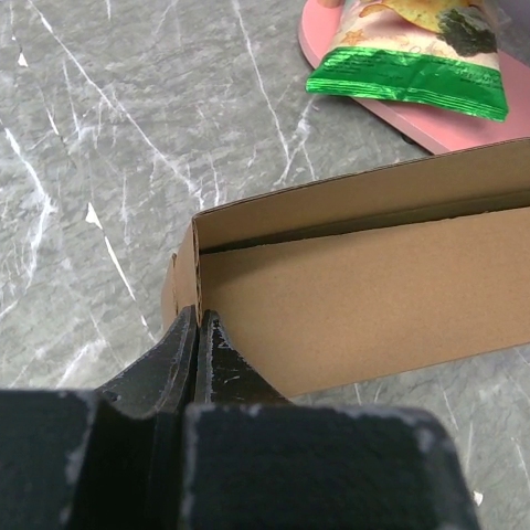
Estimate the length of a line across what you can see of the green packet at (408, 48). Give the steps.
Real span ≈ 14.6 cm
Endpoints: (335, 37), (499, 62)
Span in pixels = √((499 − 335)² + (62 − 37)²) = 166 px
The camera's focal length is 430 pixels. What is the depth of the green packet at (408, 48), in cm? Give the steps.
Depth = focal length × real span / span in pixels = 430 × 14.6 / 166 = 37.8 cm
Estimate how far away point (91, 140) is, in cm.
40.9
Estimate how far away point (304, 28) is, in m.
0.47
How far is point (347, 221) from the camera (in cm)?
18.6
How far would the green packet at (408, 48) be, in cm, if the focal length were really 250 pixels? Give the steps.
Depth = focal length × real span / span in pixels = 250 × 14.6 / 166 = 22.0 cm
